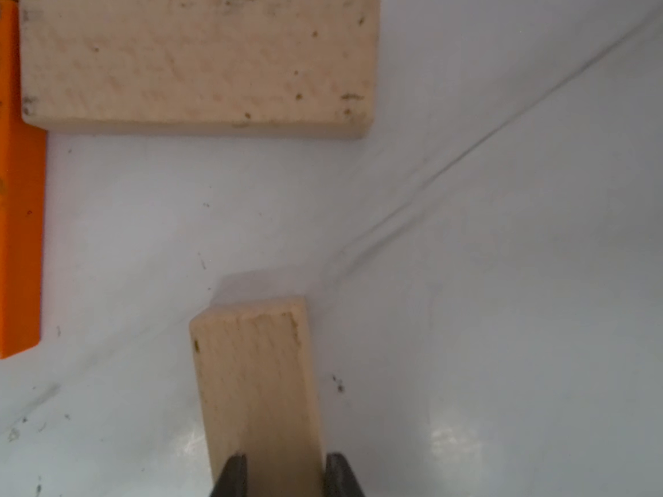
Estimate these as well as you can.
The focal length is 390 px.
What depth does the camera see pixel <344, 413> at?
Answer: Roughly 109 millimeters from the viewpoint.
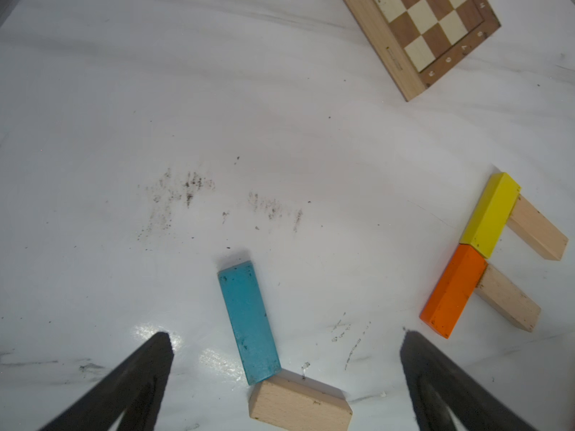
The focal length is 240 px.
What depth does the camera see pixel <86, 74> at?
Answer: Roughly 193 millimeters from the viewpoint.
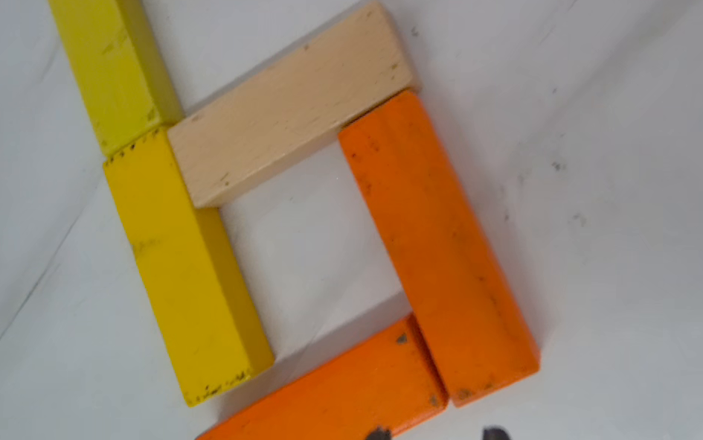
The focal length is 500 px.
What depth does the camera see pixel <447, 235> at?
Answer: Roughly 150 millimeters from the viewpoint.
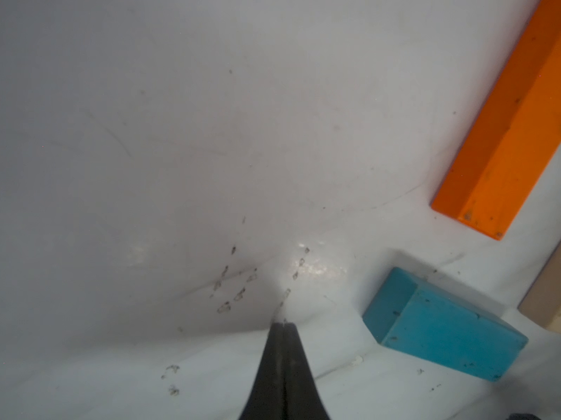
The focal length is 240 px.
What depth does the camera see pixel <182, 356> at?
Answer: Roughly 98 millimeters from the viewpoint.
